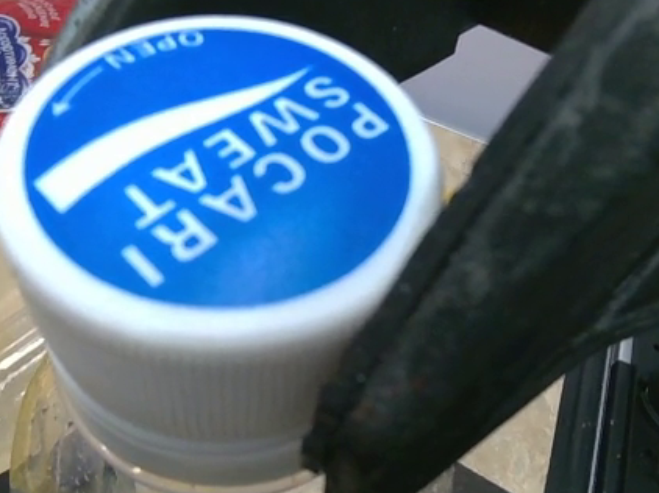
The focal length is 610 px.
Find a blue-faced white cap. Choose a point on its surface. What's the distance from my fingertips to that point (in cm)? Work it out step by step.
Where the fingertips would meet: at (254, 419), depth: about 14.8 cm
Blue-faced white cap: at (217, 184), depth: about 4.8 cm
Forward = object depth - fingertip depth = 4.8 - 14.8 = -10.0 cm
Right of the fingertips: about 0.3 cm
Down from the fingertips: about -3.5 cm
Straight-line distance = sqrt(forward^2 + right^2 + down^2) = sqrt((-10.0)^2 + 0.3^2 + (-3.5)^2) = 10.6 cm
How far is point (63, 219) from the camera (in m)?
0.046
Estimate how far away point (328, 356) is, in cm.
4.7
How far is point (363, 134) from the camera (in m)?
0.051
